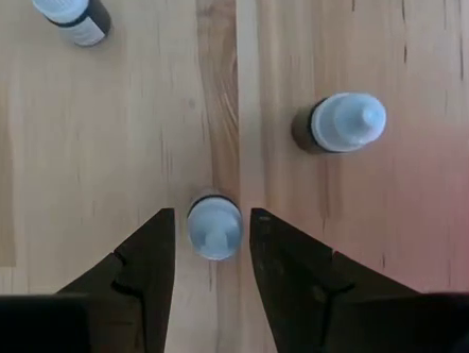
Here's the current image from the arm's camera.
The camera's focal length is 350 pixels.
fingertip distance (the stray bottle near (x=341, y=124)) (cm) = 4.6
